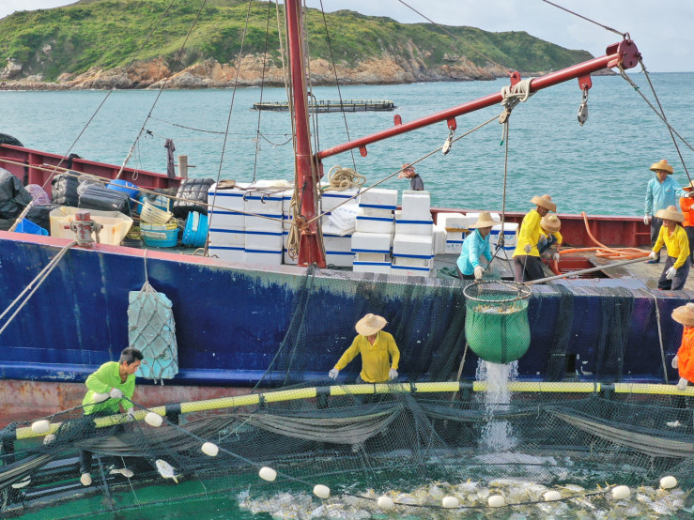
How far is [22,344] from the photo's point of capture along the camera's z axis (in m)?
9.07

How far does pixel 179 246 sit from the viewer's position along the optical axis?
11506 mm

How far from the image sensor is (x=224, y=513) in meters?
7.79

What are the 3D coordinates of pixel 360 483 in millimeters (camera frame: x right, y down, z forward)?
(141, 2358, 8166)

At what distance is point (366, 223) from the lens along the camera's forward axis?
9.82m

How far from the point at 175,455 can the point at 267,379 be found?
1.53m

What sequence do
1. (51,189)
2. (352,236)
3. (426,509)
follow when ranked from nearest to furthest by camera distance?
(426,509)
(352,236)
(51,189)

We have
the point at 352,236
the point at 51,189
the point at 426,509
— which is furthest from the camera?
the point at 51,189

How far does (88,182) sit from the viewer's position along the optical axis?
12.3 metres

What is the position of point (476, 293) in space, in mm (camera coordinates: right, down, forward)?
(1342, 345, 7978)

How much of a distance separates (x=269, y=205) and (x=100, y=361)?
2856 millimetres

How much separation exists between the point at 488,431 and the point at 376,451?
1196 mm

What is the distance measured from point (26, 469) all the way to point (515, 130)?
56979mm

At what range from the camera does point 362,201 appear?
32.2 feet

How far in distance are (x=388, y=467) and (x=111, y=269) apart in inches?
145

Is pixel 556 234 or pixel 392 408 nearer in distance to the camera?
pixel 392 408

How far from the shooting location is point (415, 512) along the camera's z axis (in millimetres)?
7541

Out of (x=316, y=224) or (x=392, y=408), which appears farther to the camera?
(x=316, y=224)

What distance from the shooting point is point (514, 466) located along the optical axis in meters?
8.21

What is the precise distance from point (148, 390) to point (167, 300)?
122 centimetres

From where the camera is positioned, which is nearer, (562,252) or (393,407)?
(393,407)

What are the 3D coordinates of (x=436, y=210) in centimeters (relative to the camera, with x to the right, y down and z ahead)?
(148, -81, 1280)

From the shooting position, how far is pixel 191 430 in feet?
25.1
